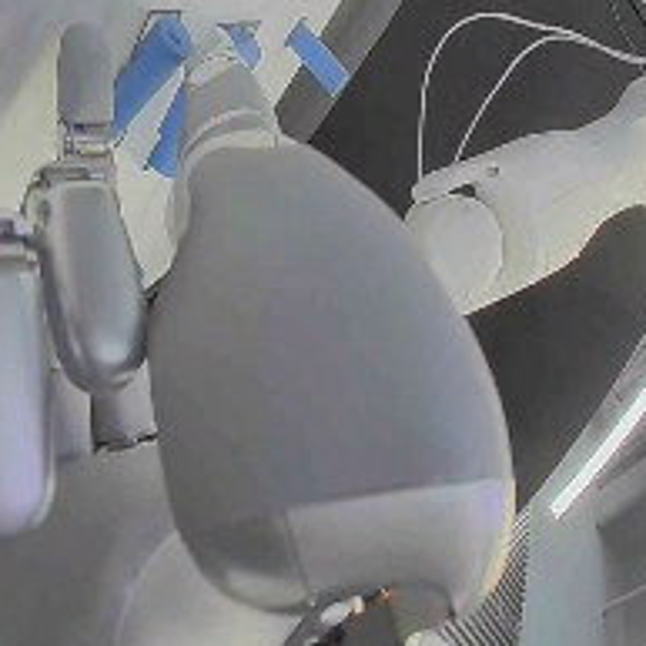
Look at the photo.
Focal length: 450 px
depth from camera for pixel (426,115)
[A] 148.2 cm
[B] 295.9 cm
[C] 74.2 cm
C
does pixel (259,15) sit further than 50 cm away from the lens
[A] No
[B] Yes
A
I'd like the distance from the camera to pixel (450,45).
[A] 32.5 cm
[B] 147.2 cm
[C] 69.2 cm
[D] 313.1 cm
C
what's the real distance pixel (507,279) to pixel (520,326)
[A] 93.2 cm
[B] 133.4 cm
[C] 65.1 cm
C
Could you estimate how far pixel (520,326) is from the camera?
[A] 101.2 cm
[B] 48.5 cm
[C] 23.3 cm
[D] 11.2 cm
A
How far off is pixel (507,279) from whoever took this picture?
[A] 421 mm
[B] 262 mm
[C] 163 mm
A
